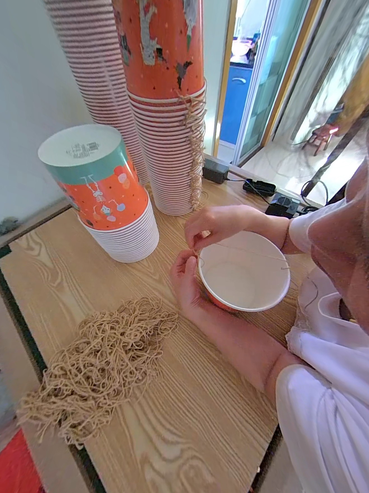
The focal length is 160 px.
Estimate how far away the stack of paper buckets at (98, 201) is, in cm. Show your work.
Endpoints: (67, 128), (149, 255)
Real span ~ 35.6 cm
Span in pixels = sqrt((149 - 67)**2 + (255 - 128)**2) = 151 px
Distance from the camera = focal length * real span / span in pixels = 160 * 35.6 / 151 = 37.7 cm
